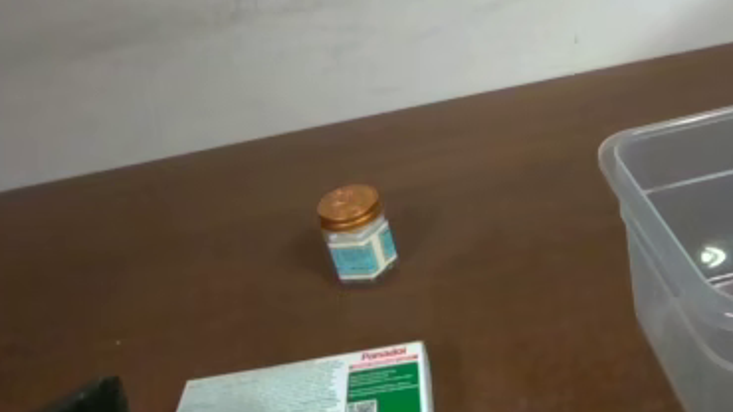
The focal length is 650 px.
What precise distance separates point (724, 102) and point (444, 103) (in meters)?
0.251

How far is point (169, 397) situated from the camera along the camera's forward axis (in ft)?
1.236

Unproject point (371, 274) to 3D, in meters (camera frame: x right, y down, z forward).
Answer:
(0.004, 0.043, 0.409)

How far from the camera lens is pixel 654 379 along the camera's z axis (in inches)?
11.54

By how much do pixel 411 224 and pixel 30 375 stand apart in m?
0.256

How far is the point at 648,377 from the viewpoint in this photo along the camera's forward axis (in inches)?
11.59

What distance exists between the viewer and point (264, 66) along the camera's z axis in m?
0.627

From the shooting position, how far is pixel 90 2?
60.9 cm

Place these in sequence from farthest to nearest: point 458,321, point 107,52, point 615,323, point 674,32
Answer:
point 107,52 → point 674,32 → point 458,321 → point 615,323

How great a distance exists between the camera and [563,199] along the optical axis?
0.433m

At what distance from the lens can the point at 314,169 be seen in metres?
0.568

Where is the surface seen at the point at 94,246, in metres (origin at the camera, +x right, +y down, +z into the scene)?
(-0.216, 0.032, 0.549)

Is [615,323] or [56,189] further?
[56,189]

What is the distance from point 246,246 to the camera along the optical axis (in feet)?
1.610

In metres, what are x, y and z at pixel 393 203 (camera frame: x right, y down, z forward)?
(0.021, -0.002, 0.489)

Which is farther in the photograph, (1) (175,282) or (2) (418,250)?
(1) (175,282)

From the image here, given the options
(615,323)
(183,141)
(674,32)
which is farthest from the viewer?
(183,141)

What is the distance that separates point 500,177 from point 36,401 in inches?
12.99

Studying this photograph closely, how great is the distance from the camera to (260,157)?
0.615m

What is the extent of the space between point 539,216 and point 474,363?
0.132m

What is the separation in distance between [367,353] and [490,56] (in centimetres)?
37.4

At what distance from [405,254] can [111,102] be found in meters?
0.379

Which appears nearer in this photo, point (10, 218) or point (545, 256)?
point (545, 256)
